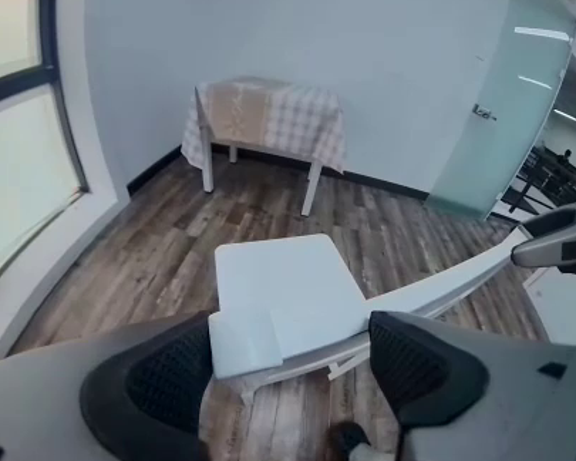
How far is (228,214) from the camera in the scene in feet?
4.559

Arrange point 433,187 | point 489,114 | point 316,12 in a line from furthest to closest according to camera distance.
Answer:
point 433,187 → point 489,114 → point 316,12

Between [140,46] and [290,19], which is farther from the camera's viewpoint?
[290,19]

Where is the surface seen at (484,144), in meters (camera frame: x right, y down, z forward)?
(1.721, -0.723, 1.376)

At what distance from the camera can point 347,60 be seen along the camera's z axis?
1.270 meters

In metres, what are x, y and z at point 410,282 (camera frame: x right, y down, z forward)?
(0.743, 0.331, 1.200)

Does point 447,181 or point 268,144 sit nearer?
point 268,144

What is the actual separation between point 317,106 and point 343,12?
3.034ft

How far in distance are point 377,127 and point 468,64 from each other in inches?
36.78

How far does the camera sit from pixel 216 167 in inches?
69.72

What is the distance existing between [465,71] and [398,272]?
166.0cm

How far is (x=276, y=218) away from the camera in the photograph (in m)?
1.436

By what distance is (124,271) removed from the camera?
961 millimetres

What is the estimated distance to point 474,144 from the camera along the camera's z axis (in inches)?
55.24

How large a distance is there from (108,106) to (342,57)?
157.0cm

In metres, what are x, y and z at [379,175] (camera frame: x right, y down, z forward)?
(0.849, -0.504, 1.860)

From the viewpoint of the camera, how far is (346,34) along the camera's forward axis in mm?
1147

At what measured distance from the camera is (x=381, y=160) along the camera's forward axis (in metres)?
1.756

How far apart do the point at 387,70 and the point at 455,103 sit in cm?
65.6

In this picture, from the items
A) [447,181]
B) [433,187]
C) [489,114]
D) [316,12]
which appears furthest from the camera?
[433,187]

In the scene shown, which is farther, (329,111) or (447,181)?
(447,181)

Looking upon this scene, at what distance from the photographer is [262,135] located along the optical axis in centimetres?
111.3

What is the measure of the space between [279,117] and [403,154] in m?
1.258
